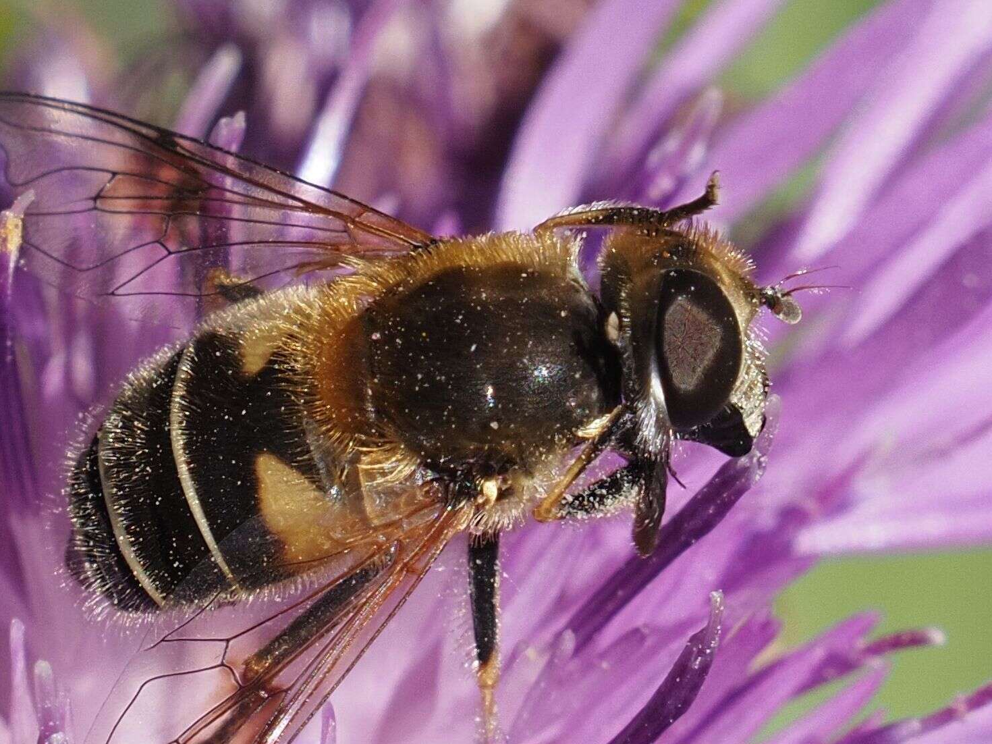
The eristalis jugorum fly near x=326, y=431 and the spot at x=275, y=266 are 0.8 centimeters apart.
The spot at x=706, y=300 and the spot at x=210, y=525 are 0.9 centimeters apart.
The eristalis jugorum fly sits 4.3 centimeters from the camera.
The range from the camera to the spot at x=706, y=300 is 4.2 centimeters.
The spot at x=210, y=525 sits 4.3 centimeters from the camera.
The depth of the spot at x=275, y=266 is 4.9 centimeters.
